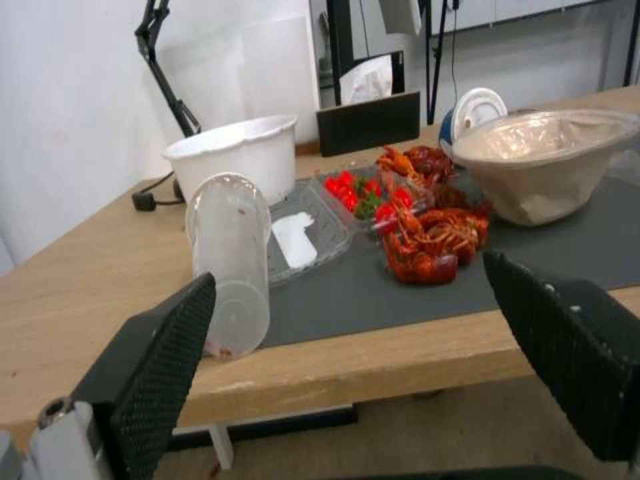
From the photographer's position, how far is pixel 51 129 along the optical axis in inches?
32.16

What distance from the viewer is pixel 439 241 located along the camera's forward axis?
12.07 inches

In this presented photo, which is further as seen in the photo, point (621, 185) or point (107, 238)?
point (107, 238)

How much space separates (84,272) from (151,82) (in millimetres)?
480

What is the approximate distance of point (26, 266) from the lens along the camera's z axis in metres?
0.509

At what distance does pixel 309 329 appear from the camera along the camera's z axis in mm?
276

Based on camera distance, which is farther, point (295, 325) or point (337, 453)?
point (337, 453)

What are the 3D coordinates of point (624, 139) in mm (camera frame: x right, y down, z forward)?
(273, -75, 295)

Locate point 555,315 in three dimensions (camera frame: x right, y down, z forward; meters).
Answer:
(0.061, 0.013, 0.085)

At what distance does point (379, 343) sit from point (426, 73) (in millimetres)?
2543

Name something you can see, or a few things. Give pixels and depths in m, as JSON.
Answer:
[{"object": "tabletop", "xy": [87, 293], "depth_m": 0.401}]

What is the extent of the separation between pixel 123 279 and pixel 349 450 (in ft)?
2.853

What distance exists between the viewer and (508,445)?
3.272 ft

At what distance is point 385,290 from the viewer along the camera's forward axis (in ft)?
0.987

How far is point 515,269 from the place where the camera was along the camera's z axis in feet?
0.340

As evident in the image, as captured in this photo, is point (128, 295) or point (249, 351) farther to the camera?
point (128, 295)

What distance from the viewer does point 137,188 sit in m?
0.826

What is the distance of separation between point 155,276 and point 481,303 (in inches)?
14.54
